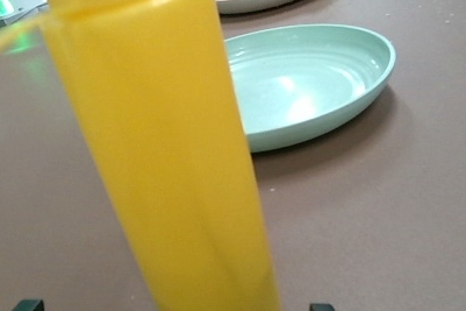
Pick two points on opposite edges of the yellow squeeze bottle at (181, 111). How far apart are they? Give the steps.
Actual span ≈ 4.3 cm
Edge pixels: (84, 134), (235, 99)
Span in pixels = √((235 - 84)² + (134 - 99)²) = 155 px
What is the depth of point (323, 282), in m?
0.192
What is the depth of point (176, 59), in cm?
10.9
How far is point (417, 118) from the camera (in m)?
0.284
